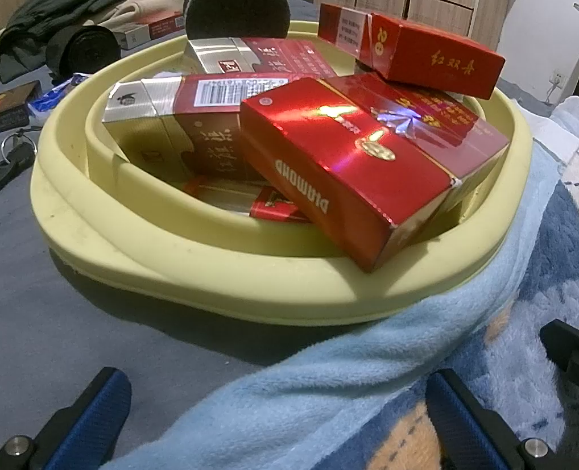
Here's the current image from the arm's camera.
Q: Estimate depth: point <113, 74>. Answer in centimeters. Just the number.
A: 19.0
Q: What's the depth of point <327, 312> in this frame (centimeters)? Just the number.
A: 9.0
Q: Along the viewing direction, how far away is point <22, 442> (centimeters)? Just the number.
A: 5.3
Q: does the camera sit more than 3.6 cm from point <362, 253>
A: Yes.
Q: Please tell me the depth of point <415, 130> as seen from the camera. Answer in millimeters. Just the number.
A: 95
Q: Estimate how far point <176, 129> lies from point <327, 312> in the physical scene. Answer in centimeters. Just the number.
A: 8.2
